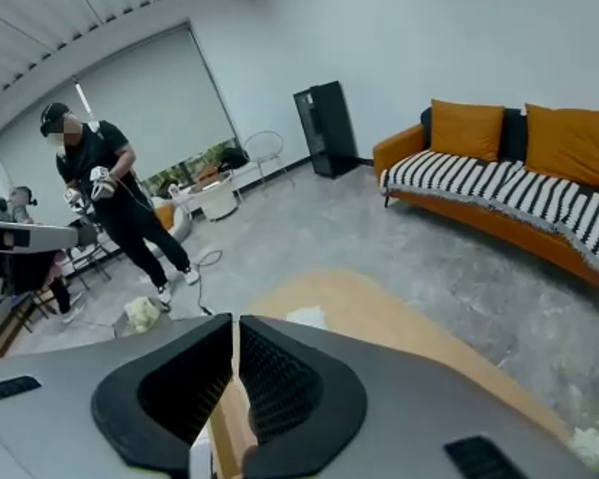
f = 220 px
distance camera pixel (103, 88)
Answer:
About 1.62m
From the camera, how far is pixel (251, 60)?
Answer:
About 2.30m
Tell me how far it is between pixel (264, 246) and pixel (251, 60).
Answer:
About 2.50m
Between pixel (172, 313) and pixel (264, 246), which is nearer the lens?
Answer:
Pixel (172, 313)
Nearer to camera: pixel (88, 293), or pixel (303, 293)?
Answer:
Pixel (303, 293)
How far away from the viewer does pixel (49, 90) sit?
Answer:
About 1.18m
